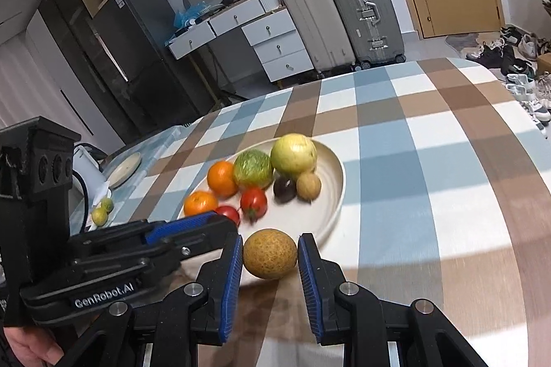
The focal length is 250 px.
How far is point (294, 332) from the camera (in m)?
0.162
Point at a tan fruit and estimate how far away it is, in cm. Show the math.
Location: (269, 253)
Edge pixels: (270, 228), (270, 280)
Span in the image = 280 − 228 = 52 px
True span ≈ 2.6 cm
Distance from the camera = focal length × true span / span in the image = 250 × 2.6 / 52 = 12.5 cm
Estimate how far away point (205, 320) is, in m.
0.066
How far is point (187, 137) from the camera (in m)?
0.584
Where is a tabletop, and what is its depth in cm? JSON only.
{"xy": [442, 192], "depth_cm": 18.6}
